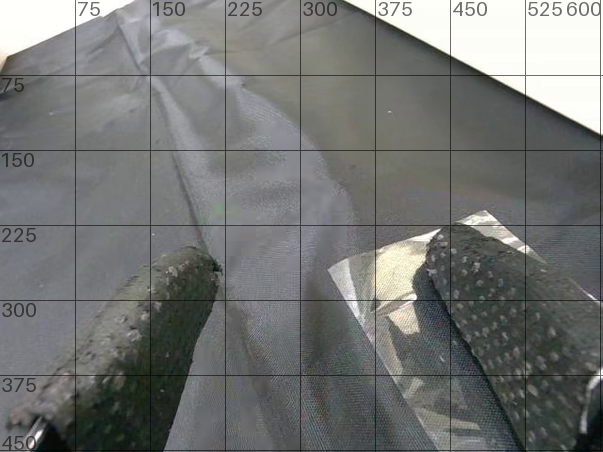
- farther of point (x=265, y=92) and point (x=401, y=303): point (x=265, y=92)
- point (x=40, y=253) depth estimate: 18.8 cm
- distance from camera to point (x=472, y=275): 8.1 cm
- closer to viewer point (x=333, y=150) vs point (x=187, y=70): point (x=333, y=150)
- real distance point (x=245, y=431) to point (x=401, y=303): 5.6 cm
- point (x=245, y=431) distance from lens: 10.5 cm
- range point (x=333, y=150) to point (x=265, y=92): 7.8 cm
